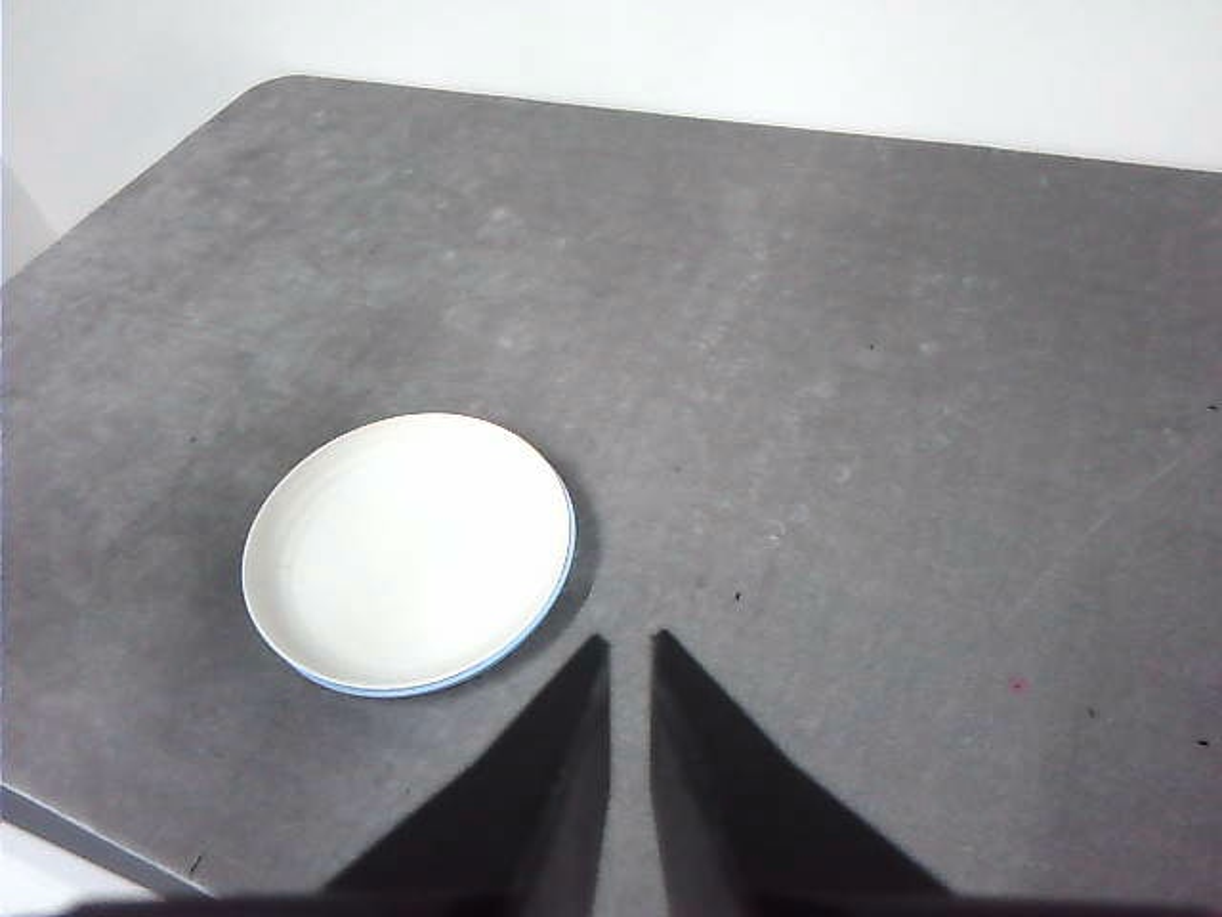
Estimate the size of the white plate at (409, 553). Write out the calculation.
Actual size ≈ 19.9 cm
Edge pixels: (277, 653), (541, 454)
Size in the image = √((541 - 277)² + (653 - 454)²) = 331 px
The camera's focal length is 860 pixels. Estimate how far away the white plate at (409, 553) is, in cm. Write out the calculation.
Distance = focal length · actual size / size in the image = 860 · 19.9 / 331 = 51.7 cm
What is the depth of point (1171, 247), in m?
0.678
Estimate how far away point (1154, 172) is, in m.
0.741
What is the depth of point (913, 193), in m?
0.760
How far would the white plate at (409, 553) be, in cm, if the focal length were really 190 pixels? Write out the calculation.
Distance = focal length · actual size / size in the image = 190 · 19.9 / 331 = 11.4 cm
